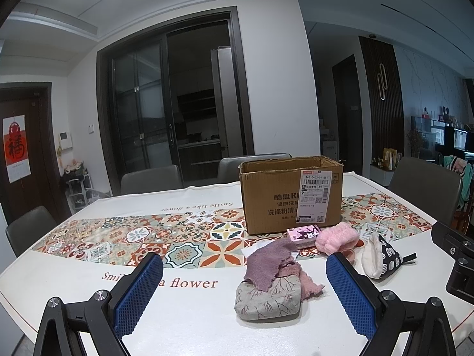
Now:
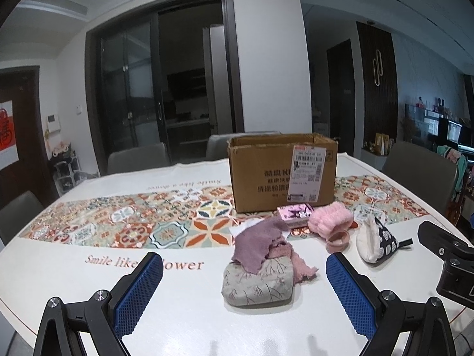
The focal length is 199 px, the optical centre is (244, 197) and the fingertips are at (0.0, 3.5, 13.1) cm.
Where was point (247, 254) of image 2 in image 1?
[258, 274]
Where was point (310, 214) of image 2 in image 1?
[318, 234]
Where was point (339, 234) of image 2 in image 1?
[345, 253]
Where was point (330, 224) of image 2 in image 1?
[336, 243]
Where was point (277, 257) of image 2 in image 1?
[286, 276]
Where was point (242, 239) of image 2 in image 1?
[254, 259]
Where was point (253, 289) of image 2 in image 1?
[263, 305]
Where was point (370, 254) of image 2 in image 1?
[375, 270]
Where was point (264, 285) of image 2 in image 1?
[274, 301]
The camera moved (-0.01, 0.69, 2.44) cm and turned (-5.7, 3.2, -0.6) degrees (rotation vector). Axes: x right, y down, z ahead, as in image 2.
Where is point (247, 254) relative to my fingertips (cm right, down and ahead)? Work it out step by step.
Match in image 1: (258, 274)
Lens distortion: small
Without the rotation = (258, 274) rotated by (5.7, -3.2, 0.6) degrees = (246, 252)
Shift in y = 252 − 254 = -2 px, too small to triangulate
Depth by eye ≈ 28.7 cm
Right of the camera ≈ 0.4 cm
Down from the camera ≈ 8.5 cm
Offset = (right, down, depth) − fingertips = (0.4, 8.5, 28.7) − (0.0, 3.5, 13.1) = (0.4, 5.0, 15.6) cm
Would closing now pinch that exact spot? no
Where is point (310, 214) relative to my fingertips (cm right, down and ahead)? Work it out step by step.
Match in image 1: (318, 234)
Lens distortion: small
Without the rotation = (318, 234) rotated by (5.7, -3.2, 0.6) degrees = (304, 214)
Shift in x = 304 − 310 = -6 px, too small to triangulate
Depth by eye ≈ 36.8 cm
Right of the camera ≈ 12.8 cm
Down from the camera ≈ 3.2 cm
Offset = (right, down, depth) − fingertips = (12.8, 3.2, 36.8) − (0.0, 3.5, 13.1) = (12.8, -0.3, 23.7) cm
Would closing now pinch that exact spot? no
